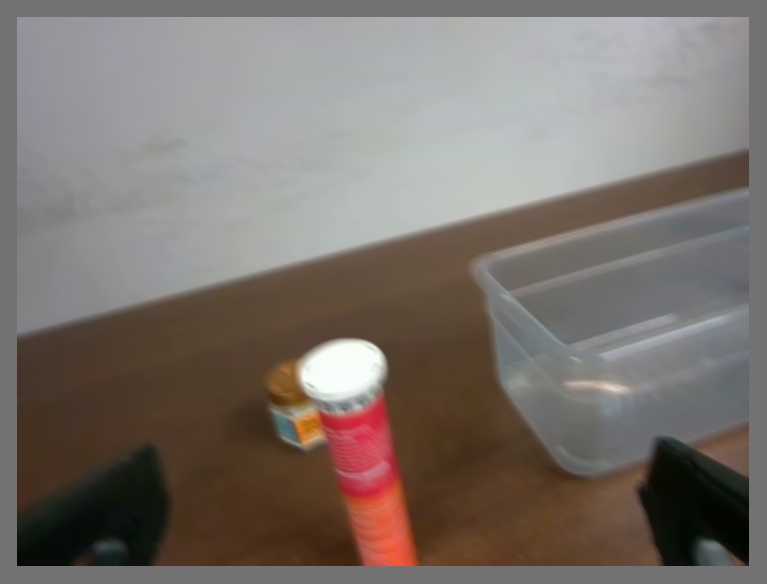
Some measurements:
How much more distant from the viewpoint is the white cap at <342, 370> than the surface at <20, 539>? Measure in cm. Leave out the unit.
12.1
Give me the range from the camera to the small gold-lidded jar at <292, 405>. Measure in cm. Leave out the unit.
33.4
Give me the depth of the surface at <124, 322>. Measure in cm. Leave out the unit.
57.4
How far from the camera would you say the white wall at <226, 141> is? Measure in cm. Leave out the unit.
55.8
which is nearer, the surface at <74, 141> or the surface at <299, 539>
surface at <299, 539>
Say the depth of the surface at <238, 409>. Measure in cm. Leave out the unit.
40.4
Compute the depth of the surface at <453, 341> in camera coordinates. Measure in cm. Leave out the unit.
43.4
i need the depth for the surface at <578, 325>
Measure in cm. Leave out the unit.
36.5
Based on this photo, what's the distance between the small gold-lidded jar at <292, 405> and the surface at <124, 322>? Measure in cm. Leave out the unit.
33.6
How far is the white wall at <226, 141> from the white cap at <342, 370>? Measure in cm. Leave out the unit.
44.9
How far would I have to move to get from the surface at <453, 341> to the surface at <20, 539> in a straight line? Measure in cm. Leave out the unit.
38.5
